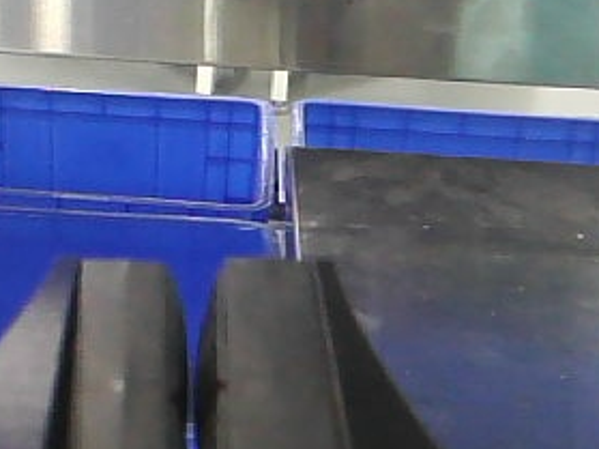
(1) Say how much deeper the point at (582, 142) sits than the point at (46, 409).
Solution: Approximately 1.285 m
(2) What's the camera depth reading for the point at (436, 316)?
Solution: Approximately 0.472 m
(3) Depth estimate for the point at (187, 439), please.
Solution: Approximately 0.099 m
